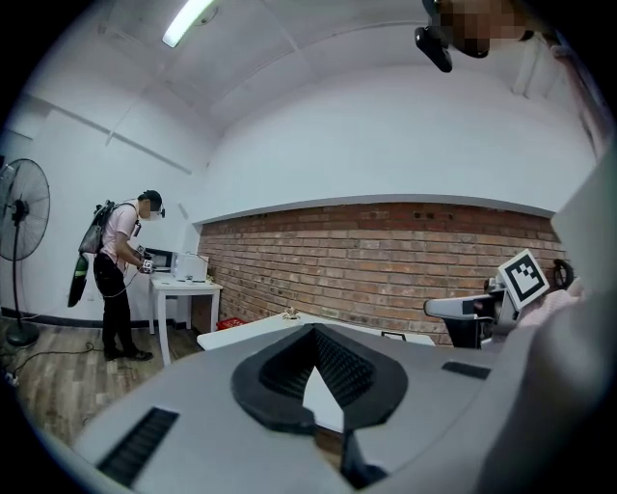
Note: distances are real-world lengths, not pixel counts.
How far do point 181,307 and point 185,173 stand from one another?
1808mm

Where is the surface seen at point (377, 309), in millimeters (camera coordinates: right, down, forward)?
(350, 319, 689)

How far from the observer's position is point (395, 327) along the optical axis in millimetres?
627

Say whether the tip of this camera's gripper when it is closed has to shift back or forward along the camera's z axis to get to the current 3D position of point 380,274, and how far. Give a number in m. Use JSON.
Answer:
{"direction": "forward", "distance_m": 0.609}

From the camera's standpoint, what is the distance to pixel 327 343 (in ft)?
0.292

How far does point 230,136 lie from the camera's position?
5.515 feet

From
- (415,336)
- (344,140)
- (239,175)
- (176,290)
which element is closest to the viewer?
(415,336)

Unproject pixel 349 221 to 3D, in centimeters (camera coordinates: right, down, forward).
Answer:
(23.5, -16.2, 85.1)

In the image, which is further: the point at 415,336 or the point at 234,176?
the point at 234,176

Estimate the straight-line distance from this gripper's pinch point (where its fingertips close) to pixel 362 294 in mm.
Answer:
714

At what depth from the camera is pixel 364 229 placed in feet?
2.630

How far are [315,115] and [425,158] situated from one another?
3.141ft

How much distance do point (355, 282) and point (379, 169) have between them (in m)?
0.628

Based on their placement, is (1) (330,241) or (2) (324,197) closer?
(2) (324,197)

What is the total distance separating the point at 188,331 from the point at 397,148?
2.693m

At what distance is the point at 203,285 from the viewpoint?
113.8cm

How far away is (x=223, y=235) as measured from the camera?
4.683 ft

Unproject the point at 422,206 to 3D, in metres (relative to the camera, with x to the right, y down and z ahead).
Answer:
(0.622, -0.230, 0.674)

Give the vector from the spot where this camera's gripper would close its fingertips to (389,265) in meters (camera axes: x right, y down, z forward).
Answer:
(0.409, 0.039, 0.596)

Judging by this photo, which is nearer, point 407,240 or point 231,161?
point 407,240

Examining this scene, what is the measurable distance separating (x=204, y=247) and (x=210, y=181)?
860 mm

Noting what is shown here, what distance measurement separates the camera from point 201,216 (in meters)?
1.484

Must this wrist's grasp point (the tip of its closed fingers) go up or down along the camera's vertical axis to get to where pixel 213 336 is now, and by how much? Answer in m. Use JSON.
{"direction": "down", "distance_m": 0.257}

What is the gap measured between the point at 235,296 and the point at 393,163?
1.499 meters

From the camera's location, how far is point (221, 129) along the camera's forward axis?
1852mm

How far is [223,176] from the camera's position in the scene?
144.2 centimetres

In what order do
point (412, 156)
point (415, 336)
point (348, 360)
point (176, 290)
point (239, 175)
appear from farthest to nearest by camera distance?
1. point (239, 175)
2. point (176, 290)
3. point (412, 156)
4. point (415, 336)
5. point (348, 360)
